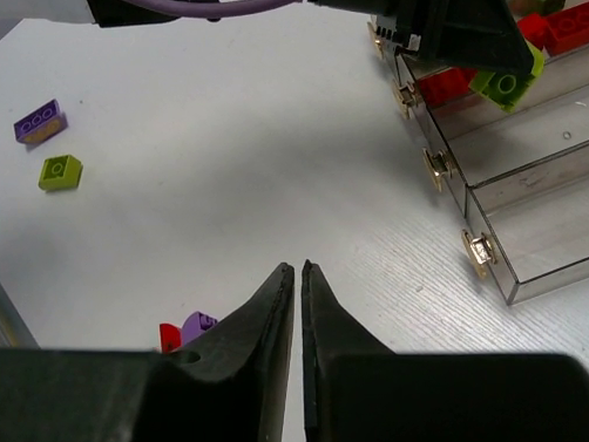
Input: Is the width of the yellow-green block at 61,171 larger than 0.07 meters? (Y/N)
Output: N
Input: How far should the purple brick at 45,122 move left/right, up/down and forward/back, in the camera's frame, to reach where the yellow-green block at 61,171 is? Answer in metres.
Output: Right by 0.042 meters; down by 0.065 meters; back by 0.038 meters
